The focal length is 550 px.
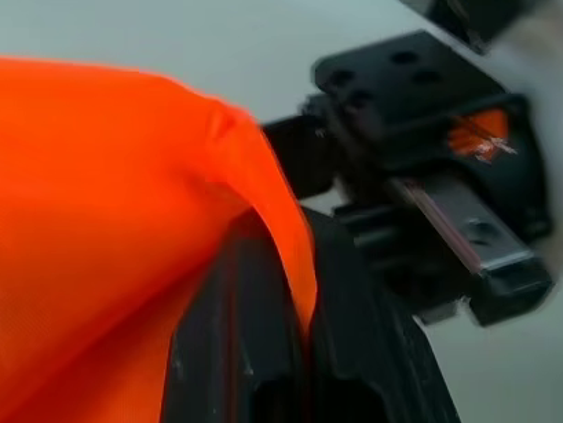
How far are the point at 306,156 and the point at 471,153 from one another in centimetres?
3.9

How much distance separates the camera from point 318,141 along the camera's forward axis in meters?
0.140

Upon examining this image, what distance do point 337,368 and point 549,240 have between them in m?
0.087

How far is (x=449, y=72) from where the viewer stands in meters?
0.128

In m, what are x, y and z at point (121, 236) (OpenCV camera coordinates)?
(-0.028, 0.004, 0.092)

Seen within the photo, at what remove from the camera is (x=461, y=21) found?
0.106 m

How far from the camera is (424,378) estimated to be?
6.4 cm

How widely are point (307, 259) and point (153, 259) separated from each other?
0.033 meters

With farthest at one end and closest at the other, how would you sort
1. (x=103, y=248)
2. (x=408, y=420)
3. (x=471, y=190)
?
1. (x=471, y=190)
2. (x=103, y=248)
3. (x=408, y=420)

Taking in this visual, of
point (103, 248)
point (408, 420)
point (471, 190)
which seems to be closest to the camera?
point (408, 420)

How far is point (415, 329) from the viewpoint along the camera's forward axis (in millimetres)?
68

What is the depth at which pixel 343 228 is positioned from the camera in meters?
0.082

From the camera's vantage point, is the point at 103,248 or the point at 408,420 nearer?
the point at 408,420

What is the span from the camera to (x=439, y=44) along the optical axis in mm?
136

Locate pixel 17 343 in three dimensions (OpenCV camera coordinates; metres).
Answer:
(-0.043, 0.022, 0.085)

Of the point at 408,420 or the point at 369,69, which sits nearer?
the point at 408,420

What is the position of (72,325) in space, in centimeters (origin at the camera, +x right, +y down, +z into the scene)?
(-3.5, 1.9, 8.8)

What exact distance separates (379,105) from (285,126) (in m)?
0.024

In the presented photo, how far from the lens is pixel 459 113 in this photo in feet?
0.392

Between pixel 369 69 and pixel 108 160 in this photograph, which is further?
pixel 369 69

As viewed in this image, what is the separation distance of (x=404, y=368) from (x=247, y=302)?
0.065 ft

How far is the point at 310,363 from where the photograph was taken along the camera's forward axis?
0.219 ft
